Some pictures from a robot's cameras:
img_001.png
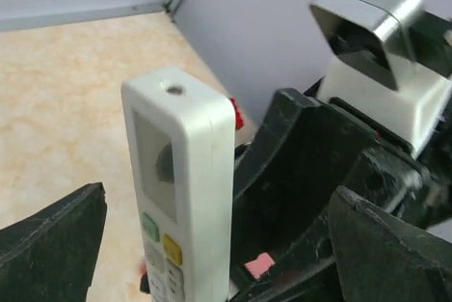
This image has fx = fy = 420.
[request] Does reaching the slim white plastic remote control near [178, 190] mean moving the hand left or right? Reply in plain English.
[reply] Left, I think.
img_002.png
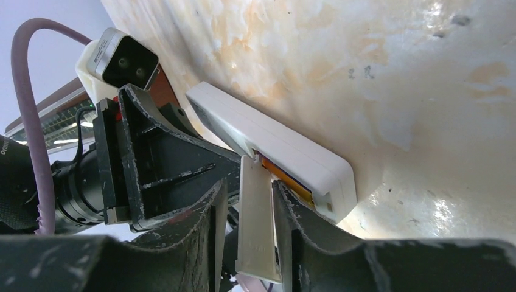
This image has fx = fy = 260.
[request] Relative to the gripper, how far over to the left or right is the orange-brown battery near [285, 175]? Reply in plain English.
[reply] Best guess: 0.7 inches to the right.
